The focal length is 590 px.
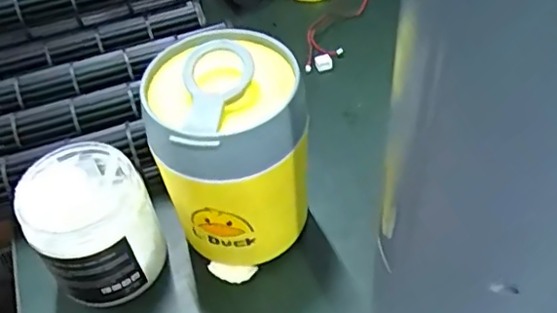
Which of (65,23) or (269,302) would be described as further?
(65,23)

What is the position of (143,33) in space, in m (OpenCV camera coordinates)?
(-0.123, -0.112, 0.537)

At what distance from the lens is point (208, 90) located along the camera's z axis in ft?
1.059

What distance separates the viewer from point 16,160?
1.408 feet

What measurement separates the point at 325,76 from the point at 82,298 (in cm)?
27.7

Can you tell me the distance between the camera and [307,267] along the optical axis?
15.55 inches

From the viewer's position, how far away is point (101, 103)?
46.9 centimetres

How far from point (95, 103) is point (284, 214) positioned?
20.0cm

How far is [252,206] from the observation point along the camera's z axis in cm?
33.9

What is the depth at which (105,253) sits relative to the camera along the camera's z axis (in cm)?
34.2

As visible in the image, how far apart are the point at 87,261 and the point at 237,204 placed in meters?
0.094

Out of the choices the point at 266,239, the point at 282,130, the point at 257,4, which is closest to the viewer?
the point at 282,130

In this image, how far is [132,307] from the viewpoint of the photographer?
38.3 centimetres

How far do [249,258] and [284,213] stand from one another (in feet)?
0.157

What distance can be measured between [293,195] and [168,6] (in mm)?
264

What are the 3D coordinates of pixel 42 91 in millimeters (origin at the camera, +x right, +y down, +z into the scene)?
(-192, -53, 479)

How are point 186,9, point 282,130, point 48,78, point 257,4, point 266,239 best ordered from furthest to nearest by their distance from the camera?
point 257,4 → point 186,9 → point 48,78 → point 266,239 → point 282,130

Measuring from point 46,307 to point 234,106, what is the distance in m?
0.185

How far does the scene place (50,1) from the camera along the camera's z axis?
507 mm

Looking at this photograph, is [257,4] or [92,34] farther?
[257,4]

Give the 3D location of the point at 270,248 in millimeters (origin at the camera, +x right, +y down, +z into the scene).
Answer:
(-5, 59, 382)

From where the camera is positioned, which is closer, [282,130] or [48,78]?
[282,130]

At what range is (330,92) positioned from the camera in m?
0.525
